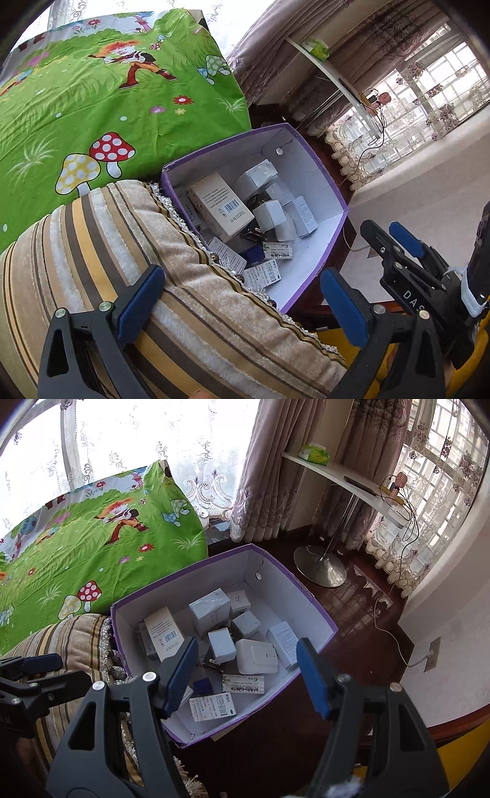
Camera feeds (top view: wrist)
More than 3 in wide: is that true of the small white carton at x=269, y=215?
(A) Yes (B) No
(B) No
